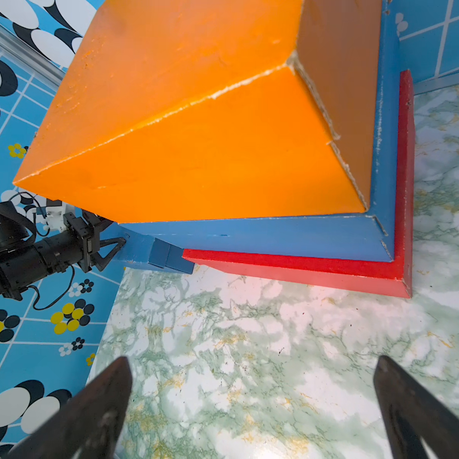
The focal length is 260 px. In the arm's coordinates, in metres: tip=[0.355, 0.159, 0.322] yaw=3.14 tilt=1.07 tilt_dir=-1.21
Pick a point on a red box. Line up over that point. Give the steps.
Red box: pixel (378, 278)
Going straight down, the gripper lands at: (378, 374)
Offset right in the image ≈ 0.035 m
Offset up in the image ≈ 0.078 m
Image right, in the arm's axes = (cos(yaw), sin(yaw)) = (cos(3.14), sin(3.14)) = (-1.000, 0.002)
Image up, in the arm's axes = (-sin(yaw), cos(yaw)) = (-0.002, -1.000)
Move = offset right × image right + offset up × image up = 0.035 × (-1.000, 0.002) + 0.078 × (-0.002, -1.000) = (-0.035, -0.078) m
Goal = tip + move = (0.355, 0.159) + (-0.035, -0.078) = (0.320, 0.081) m
Distance to move = √((-0.035)² + (-0.078)²) = 0.085 m
Lined up before moving (within 0.02 m)? 0.085 ≥ 0.02, so no
